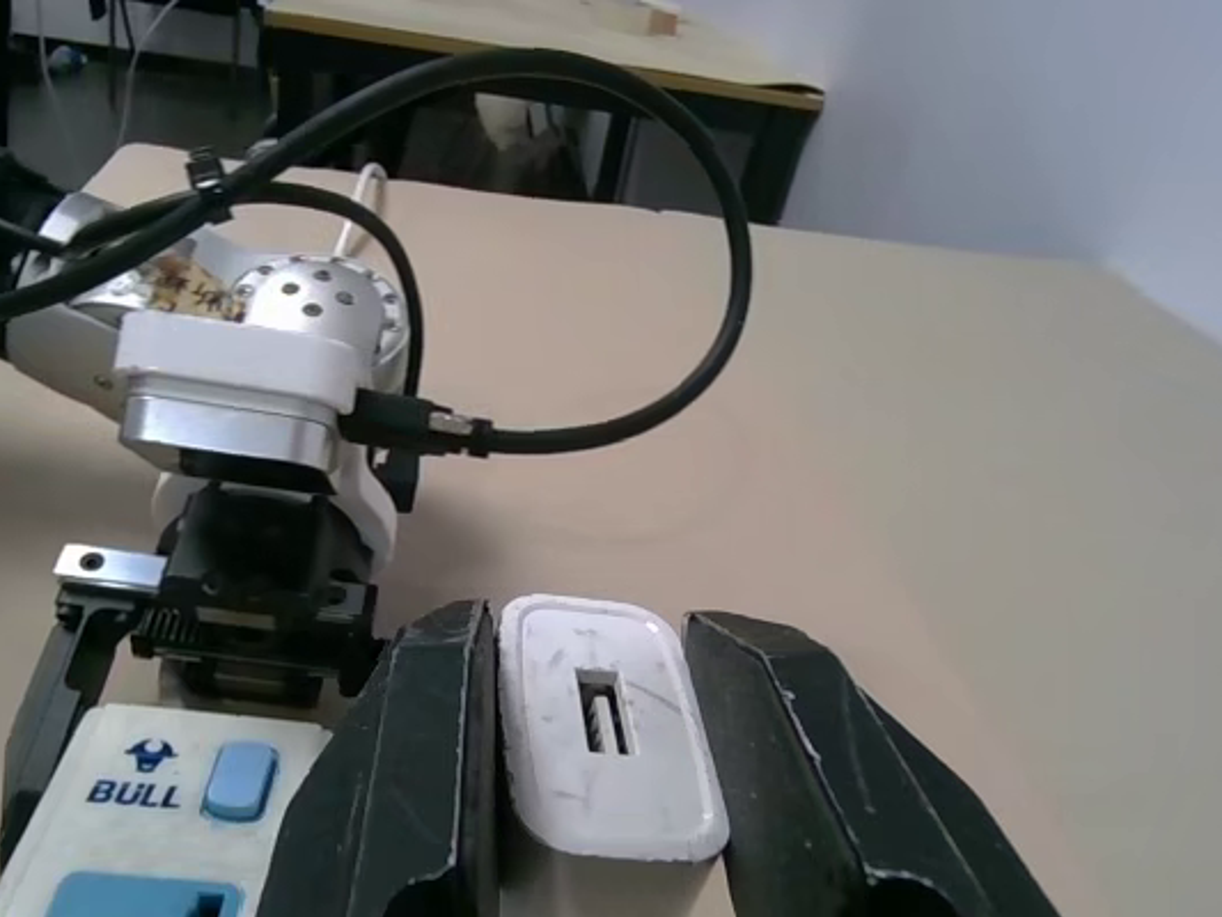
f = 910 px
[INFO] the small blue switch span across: 0.5 inches
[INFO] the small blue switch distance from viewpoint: 7.7 inches
